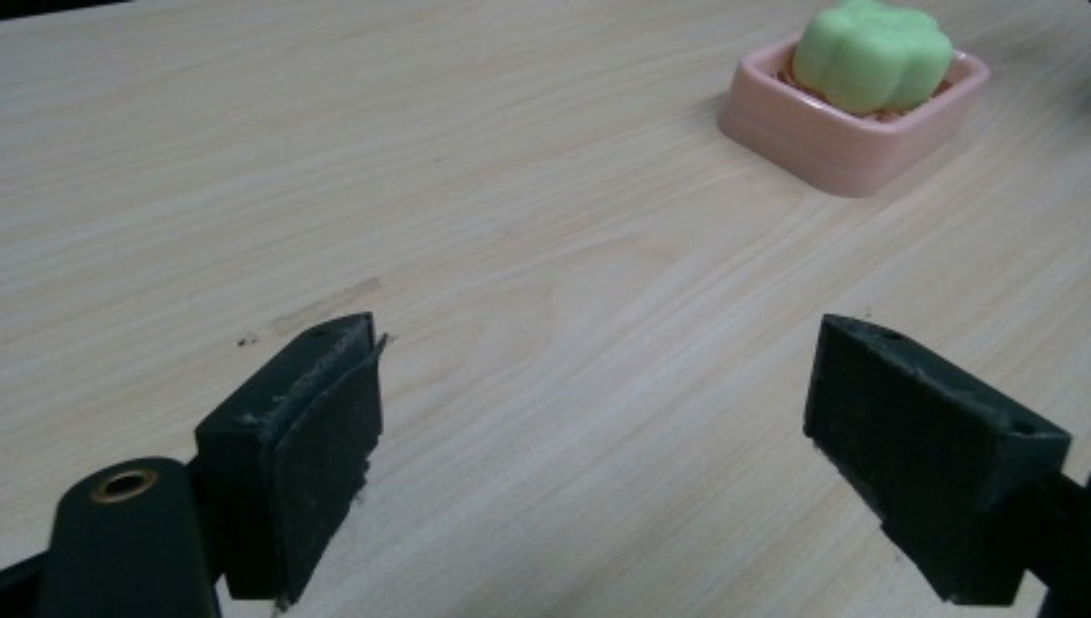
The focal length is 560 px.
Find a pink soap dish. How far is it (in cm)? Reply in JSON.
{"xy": [847, 150], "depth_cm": 24.3}
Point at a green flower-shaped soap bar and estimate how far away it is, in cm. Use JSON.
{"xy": [873, 50], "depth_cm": 24.9}
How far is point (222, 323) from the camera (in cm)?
18.8
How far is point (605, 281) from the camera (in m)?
0.212
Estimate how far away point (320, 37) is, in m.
0.325
